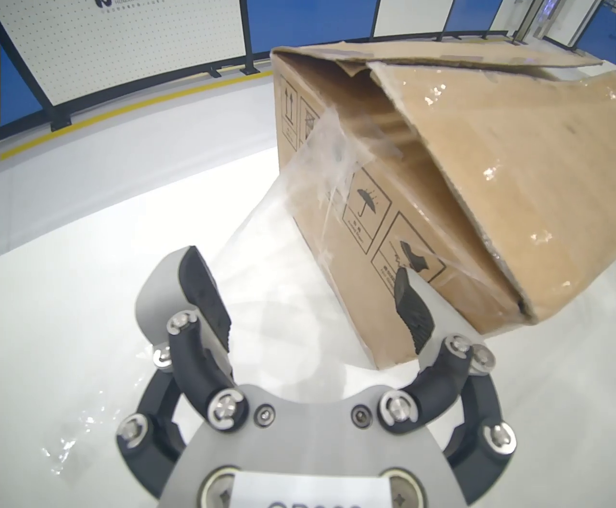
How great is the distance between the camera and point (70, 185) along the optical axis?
112.5 cm

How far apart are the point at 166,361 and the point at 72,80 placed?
7.386 ft

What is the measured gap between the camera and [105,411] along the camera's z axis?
0.177 m

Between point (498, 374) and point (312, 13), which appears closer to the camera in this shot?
point (498, 374)

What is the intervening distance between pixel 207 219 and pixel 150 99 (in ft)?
6.579

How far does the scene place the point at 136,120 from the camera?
1.452 metres

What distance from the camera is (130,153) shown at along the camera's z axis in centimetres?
128.6

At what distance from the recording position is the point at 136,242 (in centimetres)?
25.9

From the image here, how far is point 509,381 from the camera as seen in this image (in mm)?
206

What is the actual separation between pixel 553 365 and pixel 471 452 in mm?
265

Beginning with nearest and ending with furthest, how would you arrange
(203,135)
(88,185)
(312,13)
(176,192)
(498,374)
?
(498,374) < (176,192) < (88,185) < (203,135) < (312,13)

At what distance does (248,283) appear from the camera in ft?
0.802

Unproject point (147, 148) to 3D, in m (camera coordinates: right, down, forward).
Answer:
(-0.986, -0.623, 1.316)

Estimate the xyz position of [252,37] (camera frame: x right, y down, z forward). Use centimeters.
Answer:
(-50.0, -177.8, 179.3)

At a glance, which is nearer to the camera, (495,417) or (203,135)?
(495,417)

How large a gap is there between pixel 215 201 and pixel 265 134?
1.375m

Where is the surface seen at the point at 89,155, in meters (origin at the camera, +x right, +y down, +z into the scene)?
(-1.299, -0.569, 1.250)

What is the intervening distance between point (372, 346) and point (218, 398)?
0.521ft

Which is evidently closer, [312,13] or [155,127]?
[155,127]

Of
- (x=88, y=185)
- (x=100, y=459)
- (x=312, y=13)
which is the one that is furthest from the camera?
(x=312, y=13)

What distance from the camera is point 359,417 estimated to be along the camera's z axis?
6.1 centimetres

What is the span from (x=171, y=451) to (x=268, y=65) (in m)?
2.658

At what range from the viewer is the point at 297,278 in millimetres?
250
